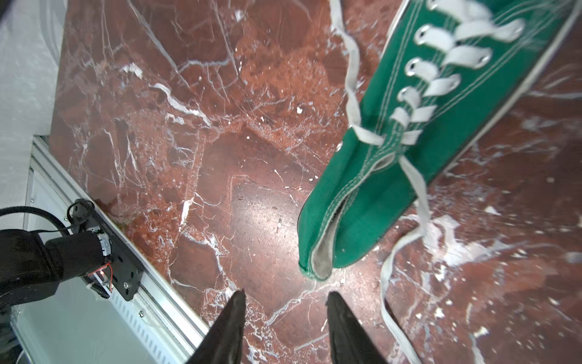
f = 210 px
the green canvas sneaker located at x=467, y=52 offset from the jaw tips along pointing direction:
0.074 m
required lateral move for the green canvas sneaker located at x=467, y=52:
right
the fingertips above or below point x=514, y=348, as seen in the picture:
above
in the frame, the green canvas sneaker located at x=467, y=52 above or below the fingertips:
above
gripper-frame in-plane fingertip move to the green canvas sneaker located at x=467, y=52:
0.108 m right; 0.097 m up
